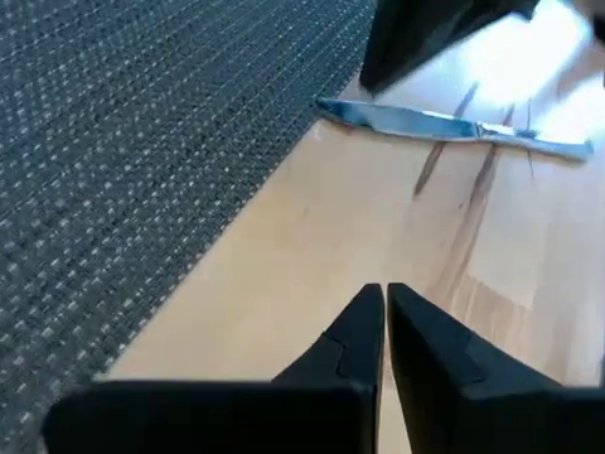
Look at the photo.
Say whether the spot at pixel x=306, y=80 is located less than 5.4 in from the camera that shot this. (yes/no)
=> No.
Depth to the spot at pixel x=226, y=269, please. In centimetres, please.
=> 16.4 cm.
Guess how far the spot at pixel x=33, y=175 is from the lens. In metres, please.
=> 0.154 m.
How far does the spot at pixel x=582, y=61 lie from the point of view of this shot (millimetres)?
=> 344 mm.
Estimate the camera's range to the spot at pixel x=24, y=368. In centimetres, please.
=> 13.0 cm.
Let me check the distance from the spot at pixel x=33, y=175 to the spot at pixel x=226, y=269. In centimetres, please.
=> 7.6 cm.
